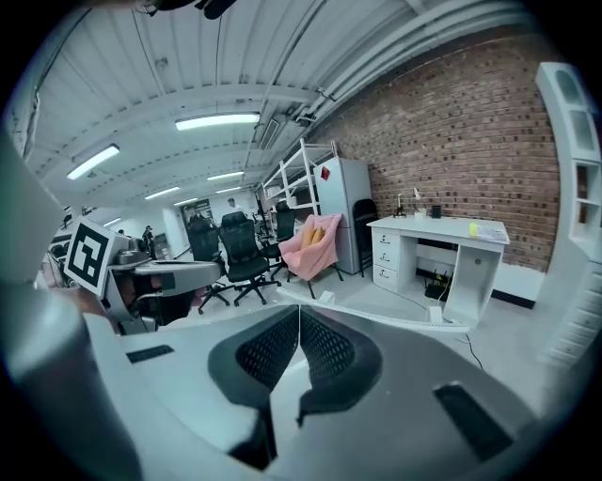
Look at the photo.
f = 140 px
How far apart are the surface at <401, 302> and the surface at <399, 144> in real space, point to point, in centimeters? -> 174.1 cm
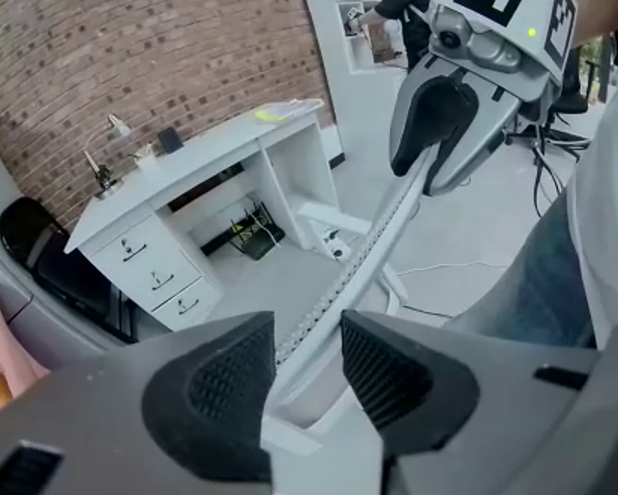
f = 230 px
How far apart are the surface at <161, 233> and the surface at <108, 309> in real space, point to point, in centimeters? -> 53.8 cm
